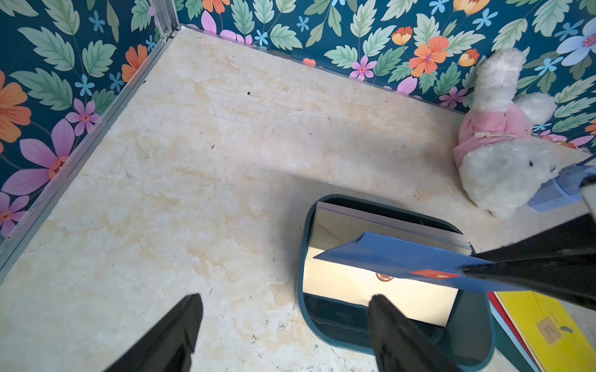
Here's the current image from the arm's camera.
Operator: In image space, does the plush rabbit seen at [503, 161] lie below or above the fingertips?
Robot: above
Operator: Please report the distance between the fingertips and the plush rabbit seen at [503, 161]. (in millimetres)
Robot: 431 mm
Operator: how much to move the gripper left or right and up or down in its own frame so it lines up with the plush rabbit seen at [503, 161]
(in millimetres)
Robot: 348 mm to the right, 29 mm down
